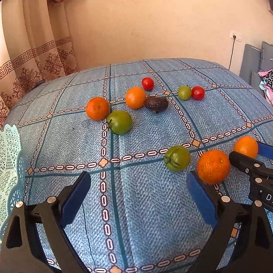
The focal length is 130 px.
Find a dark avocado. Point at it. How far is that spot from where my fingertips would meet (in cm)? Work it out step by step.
Where the fingertips would meet: pixel (137, 171), depth ~ 13.1 cm
Dark avocado: pixel (157, 104), depth ~ 18.7 cm
Ahead = object depth - fingertip depth = 18.7 - 13.1 = 5.6 cm
Right of the fingertips ~ 2.9 cm
Down from the fingertips ~ -8.5 cm
Distance = sqrt(ahead**2 + right**2 + down**2) = sqrt(5.6**2 + 2.9**2 + (-8.5)**2) = 10.6 cm
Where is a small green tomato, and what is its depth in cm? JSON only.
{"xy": [184, 92], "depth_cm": 21.5}
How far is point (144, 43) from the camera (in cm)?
82.5
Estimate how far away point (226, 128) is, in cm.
17.3
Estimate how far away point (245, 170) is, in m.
0.098
